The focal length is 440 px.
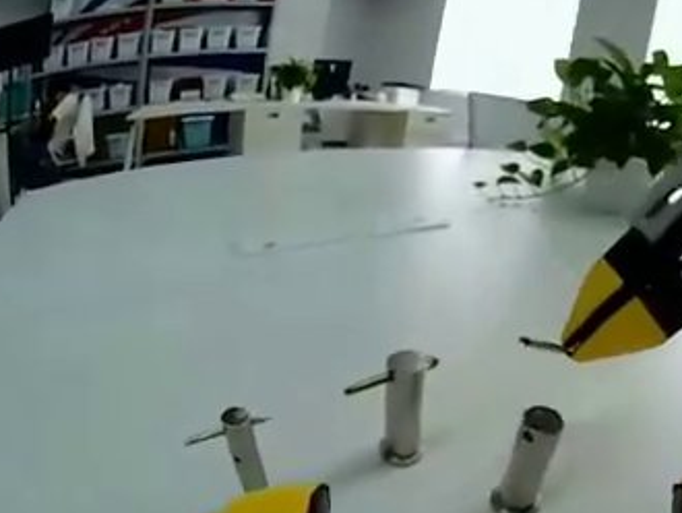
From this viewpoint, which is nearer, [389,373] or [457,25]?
[389,373]

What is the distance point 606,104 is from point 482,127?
0.943 m

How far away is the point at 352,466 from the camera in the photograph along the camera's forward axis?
22.4 centimetres

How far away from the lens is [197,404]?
27.0 centimetres

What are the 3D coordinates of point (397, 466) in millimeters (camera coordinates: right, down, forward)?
(26, 115, 222)

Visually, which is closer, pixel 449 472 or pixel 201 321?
pixel 449 472

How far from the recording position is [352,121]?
3966 millimetres

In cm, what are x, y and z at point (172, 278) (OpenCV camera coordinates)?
(-18.0, 1.8, 43.6)

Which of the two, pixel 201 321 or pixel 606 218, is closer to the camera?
pixel 201 321

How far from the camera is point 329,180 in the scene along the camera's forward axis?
823 mm

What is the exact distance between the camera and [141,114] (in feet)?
9.319

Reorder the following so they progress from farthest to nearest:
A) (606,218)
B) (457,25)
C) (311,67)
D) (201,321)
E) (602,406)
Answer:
(457,25) → (311,67) → (606,218) → (201,321) → (602,406)

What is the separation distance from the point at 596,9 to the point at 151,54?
4.304m

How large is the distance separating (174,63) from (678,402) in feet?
17.122

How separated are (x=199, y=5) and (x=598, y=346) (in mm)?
5230

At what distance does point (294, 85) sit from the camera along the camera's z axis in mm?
3136

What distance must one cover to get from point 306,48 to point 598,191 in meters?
4.897

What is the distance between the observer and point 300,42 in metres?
4.854

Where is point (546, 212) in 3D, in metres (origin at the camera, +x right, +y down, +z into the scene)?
(0.359, -0.084, 0.712)

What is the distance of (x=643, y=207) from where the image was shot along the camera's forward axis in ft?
0.568

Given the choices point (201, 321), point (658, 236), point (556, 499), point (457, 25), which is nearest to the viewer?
point (658, 236)

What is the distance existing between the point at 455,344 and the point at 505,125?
1511 mm

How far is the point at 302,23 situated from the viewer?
189.09 inches
